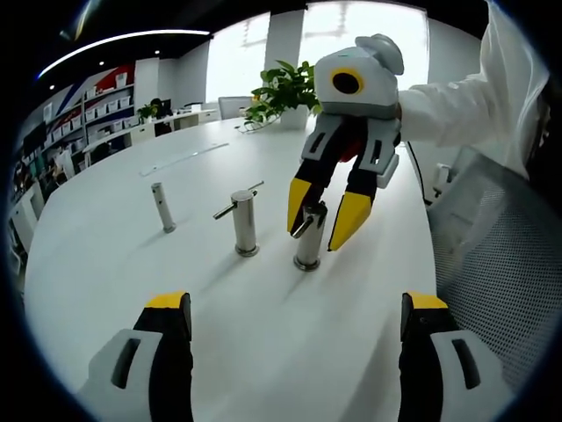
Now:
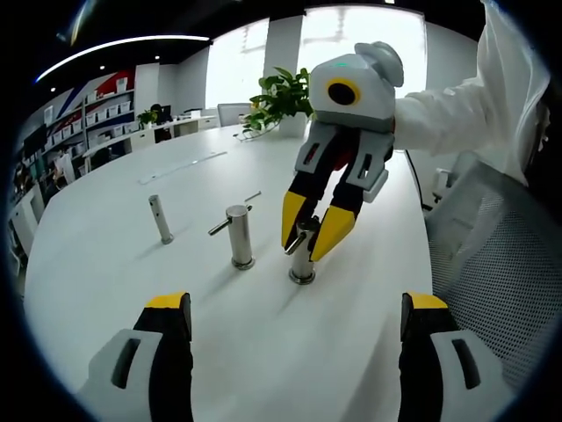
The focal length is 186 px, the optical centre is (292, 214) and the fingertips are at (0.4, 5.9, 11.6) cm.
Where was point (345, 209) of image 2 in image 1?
[361, 194]
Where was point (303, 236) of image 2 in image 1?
[310, 220]
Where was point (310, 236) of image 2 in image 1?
[317, 220]
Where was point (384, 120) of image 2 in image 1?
[388, 106]
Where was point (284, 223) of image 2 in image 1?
[290, 208]
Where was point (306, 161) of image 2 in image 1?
[313, 149]
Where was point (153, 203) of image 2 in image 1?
[156, 190]
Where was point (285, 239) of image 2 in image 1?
[291, 223]
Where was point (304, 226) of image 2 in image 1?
[311, 210]
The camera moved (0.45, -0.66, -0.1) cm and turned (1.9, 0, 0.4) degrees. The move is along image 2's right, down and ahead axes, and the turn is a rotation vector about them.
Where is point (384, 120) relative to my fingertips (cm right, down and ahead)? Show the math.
In image 1: (388, 106)
Lens distortion: too large to triangulate
Estimated depth ~ 12.8 cm
Right of the camera ~ 7.7 cm
Down from the camera ~ -7.9 cm
Offset = (right, down, depth) - fingertips = (7.7, -7.9, 12.8) - (0.4, 5.9, 11.6) = (7.3, -13.8, 1.2) cm
Between the fingers? no
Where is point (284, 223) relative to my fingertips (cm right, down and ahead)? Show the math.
In image 1: (290, 208)
Lens distortion: small
Corrected for the turn = (290, 208) rotated by (-1.9, 0, -0.4) degrees = (290, 214)
Shift in y = 214 - 223 = -9 px, too small to triangulate
Estimated depth ~ 15.9 cm
Right of the camera = (x - centre x) * depth / focal length = (284 - 292) * 15.9 / 186 = -0.7 cm
Down from the camera = (y - centre y) * depth / focal length = (223 - 214) * 15.9 / 186 = 0.8 cm
Offset = (right, down, depth) - fingertips = (-0.7, 0.8, 15.9) - (0.4, 5.9, 11.6) = (-1.1, -5.1, 4.3) cm
Between the fingers? no
